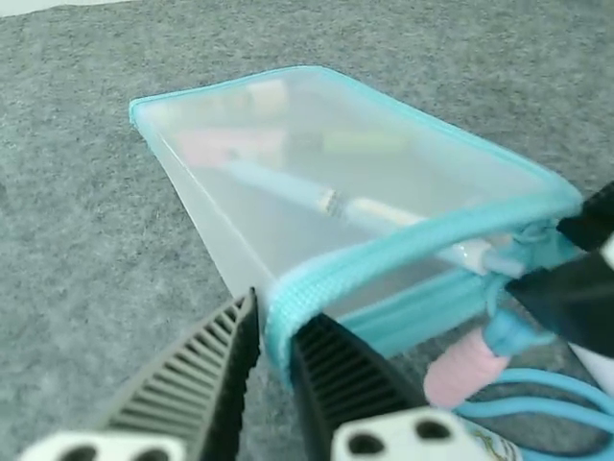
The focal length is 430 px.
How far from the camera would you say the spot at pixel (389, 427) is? 3 in
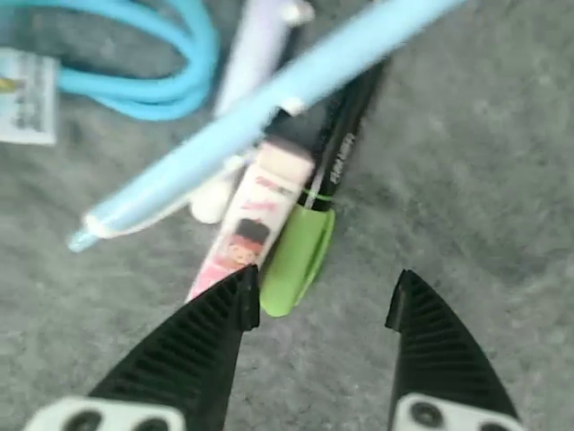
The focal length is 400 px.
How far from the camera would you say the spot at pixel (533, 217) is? 5 in
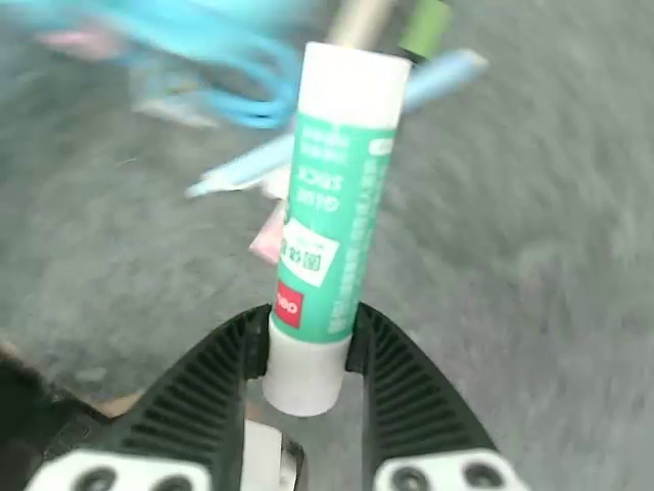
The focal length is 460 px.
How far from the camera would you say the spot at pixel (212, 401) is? 4 in
